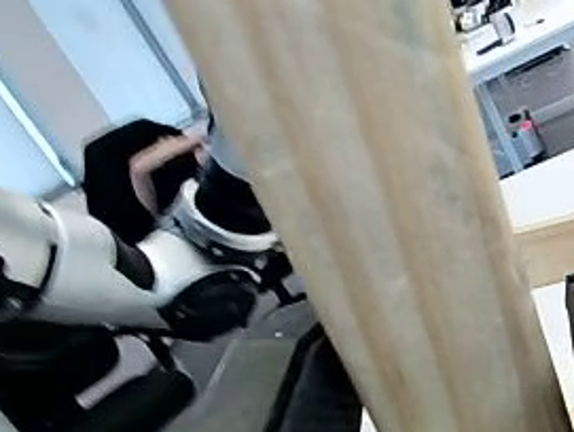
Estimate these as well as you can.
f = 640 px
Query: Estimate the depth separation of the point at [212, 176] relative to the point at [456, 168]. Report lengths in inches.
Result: 15.1
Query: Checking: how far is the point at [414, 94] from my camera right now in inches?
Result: 2.8
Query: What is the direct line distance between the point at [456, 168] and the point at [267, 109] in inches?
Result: 0.9
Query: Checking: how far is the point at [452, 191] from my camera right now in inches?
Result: 2.8
